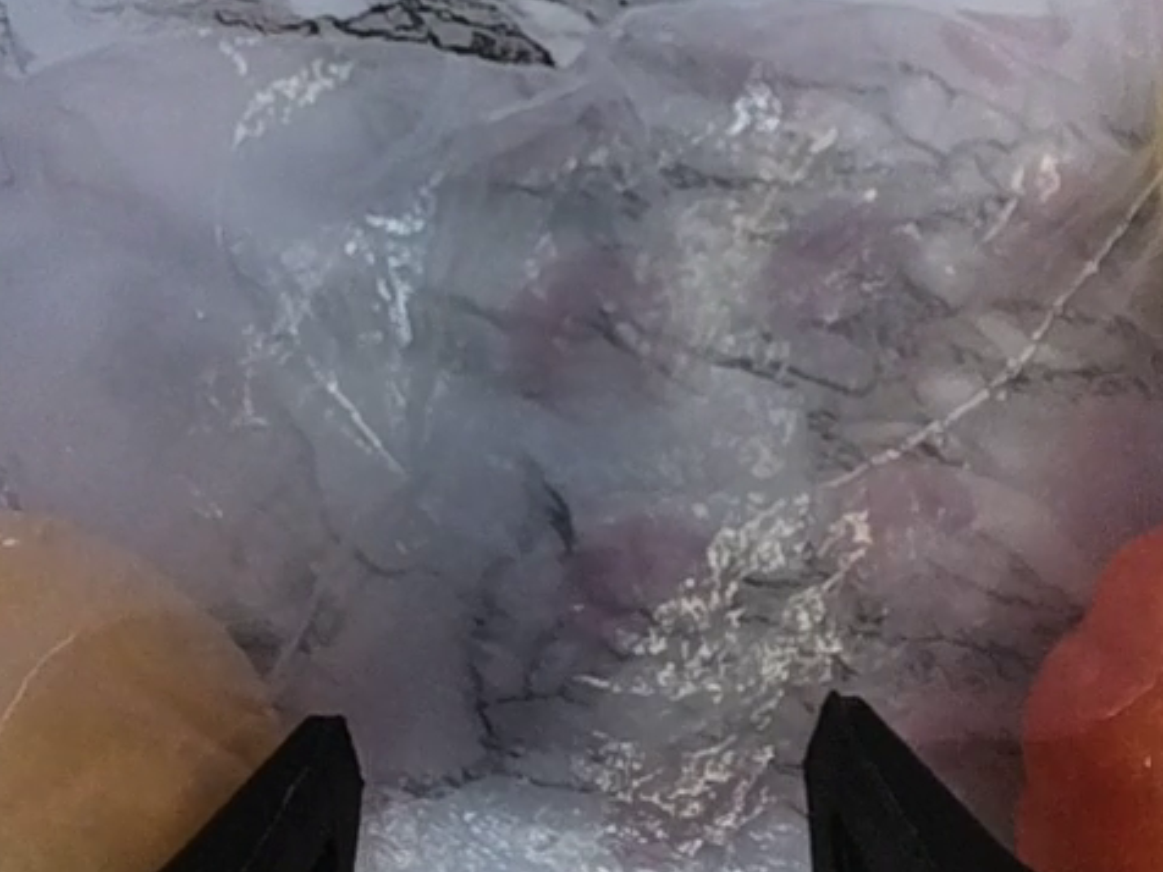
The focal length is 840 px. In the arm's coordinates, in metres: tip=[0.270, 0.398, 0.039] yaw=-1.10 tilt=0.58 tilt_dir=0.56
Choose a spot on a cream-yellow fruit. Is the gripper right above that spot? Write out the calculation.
Cream-yellow fruit: at (76, 714)
Spot straight below the gripper: (591, 683)
Error right in the image ≈ -0.055 m
Error up in the image ≈ 0.008 m (measured in the arm's xy plane; from this camera angle, the point appears below the landing spot)
Image right, in the arm's axes = (cos(yaw), sin(yaw)) = (cos(-1.10), sin(-1.10)) = (0.454, -0.891)
Image up, in the arm's axes = (-sin(yaw), cos(yaw)) = (0.891, 0.454)
Move = error right × image right + error up × image up = -0.055 × (0.454, -0.891) + 0.008 × (0.891, 0.454) = (-0.018, 0.053) m
New position = tip + move = (0.270, 0.398) + (-0.018, 0.053) = (0.252, 0.451) m
Distance to move = √((-0.018)² + 0.053²) = 0.056 m
Lined up (within 0.02 m)? 0.056 ≥ 0.02, so no
